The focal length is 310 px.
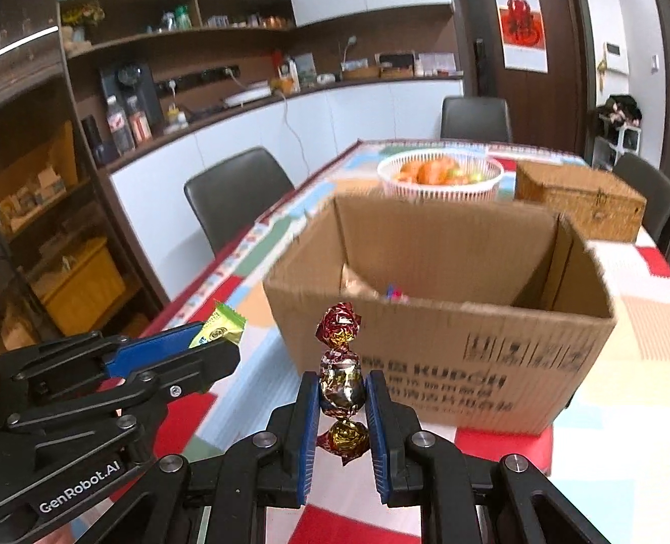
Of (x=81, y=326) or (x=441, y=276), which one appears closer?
(x=441, y=276)

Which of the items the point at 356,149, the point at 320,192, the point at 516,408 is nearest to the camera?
the point at 516,408

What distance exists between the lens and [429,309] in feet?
0.53

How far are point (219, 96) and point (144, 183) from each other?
1009 millimetres

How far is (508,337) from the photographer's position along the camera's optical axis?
15.1 cm

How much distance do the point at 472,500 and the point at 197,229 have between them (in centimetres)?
121.2

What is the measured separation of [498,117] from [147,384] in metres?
1.76

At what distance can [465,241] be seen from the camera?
10.96 inches

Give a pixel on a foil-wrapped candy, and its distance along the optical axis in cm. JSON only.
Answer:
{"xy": [341, 382], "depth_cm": 10.2}

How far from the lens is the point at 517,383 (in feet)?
0.56

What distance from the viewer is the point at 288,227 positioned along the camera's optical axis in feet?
1.99

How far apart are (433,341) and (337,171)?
770 mm

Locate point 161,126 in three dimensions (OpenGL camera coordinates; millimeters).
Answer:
(-804, 695, -1175)

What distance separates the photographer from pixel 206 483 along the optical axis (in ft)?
0.19

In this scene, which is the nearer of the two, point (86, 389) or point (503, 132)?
point (86, 389)

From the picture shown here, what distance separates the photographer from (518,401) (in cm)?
18.1

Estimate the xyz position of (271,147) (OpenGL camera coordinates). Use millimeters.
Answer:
(-311, 617, -1428)

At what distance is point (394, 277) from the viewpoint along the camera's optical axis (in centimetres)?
33.5
